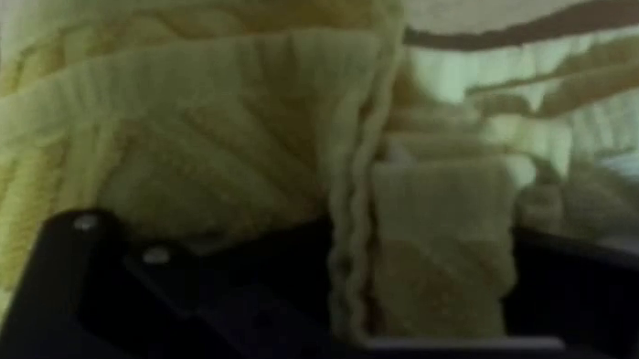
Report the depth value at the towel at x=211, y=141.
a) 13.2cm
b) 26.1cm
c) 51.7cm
a
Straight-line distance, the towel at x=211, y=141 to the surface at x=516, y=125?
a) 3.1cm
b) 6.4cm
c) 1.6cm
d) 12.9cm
b
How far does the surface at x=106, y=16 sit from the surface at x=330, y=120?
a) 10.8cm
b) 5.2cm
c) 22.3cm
b
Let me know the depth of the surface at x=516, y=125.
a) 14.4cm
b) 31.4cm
a
